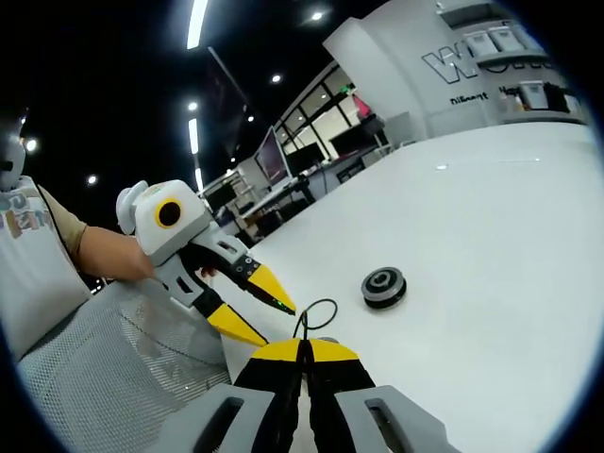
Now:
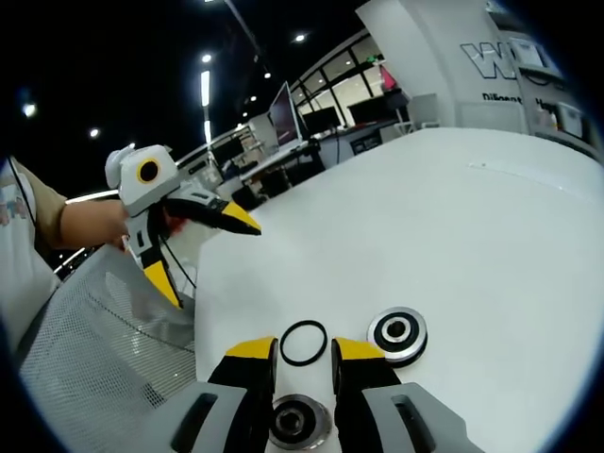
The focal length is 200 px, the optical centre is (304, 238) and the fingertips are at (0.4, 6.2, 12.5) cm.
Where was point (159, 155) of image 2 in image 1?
[180, 193]
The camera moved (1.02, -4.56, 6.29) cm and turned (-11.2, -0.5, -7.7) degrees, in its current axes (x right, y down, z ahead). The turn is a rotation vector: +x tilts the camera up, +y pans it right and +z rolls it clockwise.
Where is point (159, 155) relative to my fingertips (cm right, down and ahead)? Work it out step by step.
In image 1: (180, 193)
Lens distortion: too large to triangulate
Depth ≈ 16.2 cm
Right of the camera ≈ -16.0 cm
Down from the camera ≈ -9.2 cm
Offset = (right, down, depth) - fingertips = (-16.0, -9.2, 16.2) - (0.4, 6.2, 12.5) = (-16.4, -15.4, 3.7) cm
Between the fingers? no
